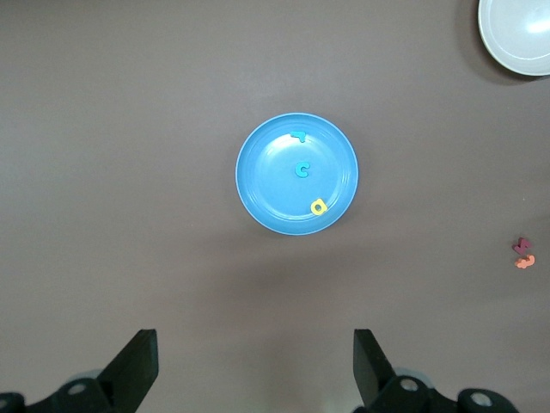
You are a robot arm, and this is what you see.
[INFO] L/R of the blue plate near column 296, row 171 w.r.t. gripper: Right
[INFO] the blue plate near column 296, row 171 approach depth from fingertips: 39.8 cm
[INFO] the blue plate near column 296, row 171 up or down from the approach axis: Up
